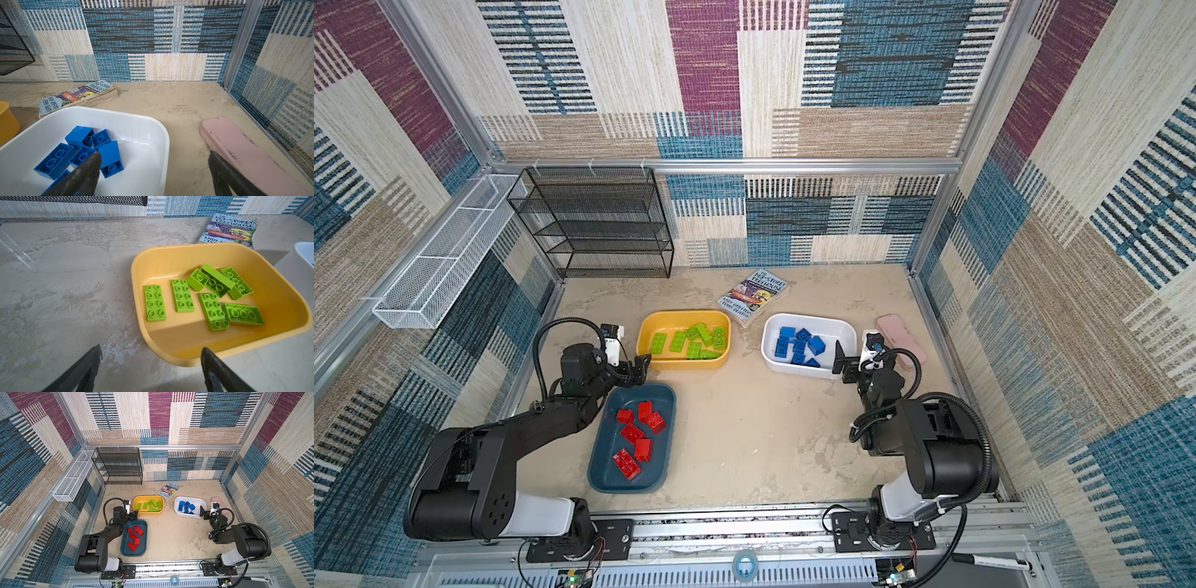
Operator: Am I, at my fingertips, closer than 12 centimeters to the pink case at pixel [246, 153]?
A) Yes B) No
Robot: B)
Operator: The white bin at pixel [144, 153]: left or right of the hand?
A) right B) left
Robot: B)
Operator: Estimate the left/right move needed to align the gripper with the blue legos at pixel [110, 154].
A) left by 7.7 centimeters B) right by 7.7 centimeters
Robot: A)
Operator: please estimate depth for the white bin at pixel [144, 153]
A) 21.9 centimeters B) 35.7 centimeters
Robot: A)
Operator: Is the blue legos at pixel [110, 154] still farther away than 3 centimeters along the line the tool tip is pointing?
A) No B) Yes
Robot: B)
